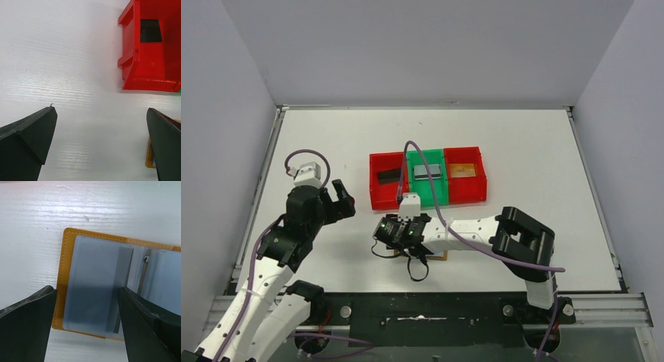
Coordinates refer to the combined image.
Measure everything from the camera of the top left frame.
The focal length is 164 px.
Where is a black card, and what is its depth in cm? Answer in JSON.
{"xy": [150, 31], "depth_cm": 35.5}
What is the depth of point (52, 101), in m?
0.284
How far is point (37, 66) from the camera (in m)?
0.283
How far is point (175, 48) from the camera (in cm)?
32.4
